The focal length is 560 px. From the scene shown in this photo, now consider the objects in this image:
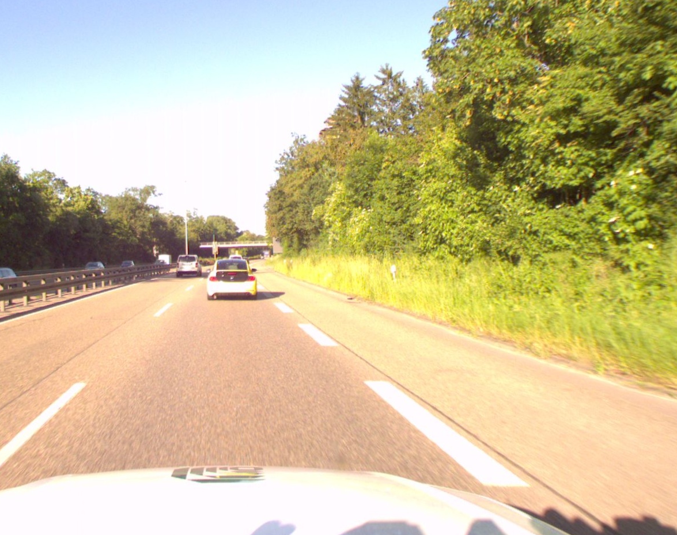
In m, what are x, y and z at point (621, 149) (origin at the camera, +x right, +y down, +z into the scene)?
(5.70, -2.48, 13.46)

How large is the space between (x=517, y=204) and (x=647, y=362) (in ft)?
32.7

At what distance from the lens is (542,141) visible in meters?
13.7

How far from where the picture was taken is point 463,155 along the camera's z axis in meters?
19.2

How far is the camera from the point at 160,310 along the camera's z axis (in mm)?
15379

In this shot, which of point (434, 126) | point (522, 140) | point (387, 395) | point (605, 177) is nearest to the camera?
point (387, 395)

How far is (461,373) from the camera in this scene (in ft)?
25.5

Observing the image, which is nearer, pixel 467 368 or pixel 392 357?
pixel 467 368

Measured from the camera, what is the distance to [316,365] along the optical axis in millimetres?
7933

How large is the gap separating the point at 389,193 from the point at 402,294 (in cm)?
1278

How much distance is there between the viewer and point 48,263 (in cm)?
6464

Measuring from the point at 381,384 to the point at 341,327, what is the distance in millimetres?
5378

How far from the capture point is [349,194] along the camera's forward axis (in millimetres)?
36833

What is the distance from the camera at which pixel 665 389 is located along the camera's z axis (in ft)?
23.5

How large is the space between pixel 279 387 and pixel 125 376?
2.01 meters

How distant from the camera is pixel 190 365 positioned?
25.2 feet

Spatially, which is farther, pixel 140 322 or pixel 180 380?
pixel 140 322

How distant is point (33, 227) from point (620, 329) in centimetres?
6069

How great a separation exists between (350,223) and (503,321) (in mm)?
25536

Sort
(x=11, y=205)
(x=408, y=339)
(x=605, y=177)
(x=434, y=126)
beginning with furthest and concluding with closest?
1. (x=11, y=205)
2. (x=434, y=126)
3. (x=605, y=177)
4. (x=408, y=339)

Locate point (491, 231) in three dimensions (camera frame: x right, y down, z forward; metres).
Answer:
(3.90, -0.99, 16.65)

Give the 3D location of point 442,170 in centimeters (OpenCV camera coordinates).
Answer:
(357, -360, 2234)

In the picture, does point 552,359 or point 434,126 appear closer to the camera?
point 552,359
